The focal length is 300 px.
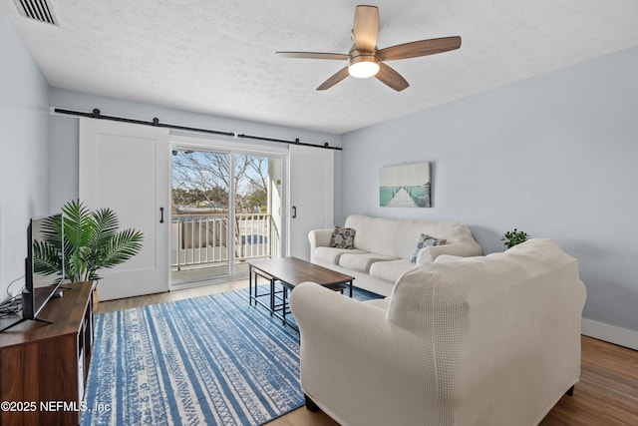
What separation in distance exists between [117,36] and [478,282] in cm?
292

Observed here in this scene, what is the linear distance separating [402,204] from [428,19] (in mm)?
2715

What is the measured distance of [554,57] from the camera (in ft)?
8.68

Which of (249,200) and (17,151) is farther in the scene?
(249,200)

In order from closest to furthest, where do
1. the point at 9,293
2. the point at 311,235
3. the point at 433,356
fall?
1. the point at 433,356
2. the point at 9,293
3. the point at 311,235

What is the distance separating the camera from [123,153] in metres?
3.70

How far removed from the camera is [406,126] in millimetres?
4441

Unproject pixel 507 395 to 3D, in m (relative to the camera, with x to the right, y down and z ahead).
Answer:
(0.78, 0.75, 1.25)

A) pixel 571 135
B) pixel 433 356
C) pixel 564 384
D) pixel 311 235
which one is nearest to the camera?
pixel 433 356

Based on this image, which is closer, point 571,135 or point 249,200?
point 571,135

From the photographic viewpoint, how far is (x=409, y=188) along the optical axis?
435 centimetres

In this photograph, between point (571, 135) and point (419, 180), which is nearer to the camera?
point (571, 135)

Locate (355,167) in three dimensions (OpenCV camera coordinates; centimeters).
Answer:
(65, -82, 540)

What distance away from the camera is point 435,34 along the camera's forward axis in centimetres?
227

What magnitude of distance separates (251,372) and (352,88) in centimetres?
292

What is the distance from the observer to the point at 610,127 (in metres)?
2.60

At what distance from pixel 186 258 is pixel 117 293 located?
136 centimetres

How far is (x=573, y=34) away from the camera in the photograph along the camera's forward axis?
2273mm

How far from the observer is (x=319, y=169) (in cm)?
537

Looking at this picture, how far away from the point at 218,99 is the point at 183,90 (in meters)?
0.41

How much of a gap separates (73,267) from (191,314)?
1.16m

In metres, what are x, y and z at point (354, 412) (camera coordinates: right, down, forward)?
(0.16, 0.90, 1.37)

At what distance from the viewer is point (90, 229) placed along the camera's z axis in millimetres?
2883
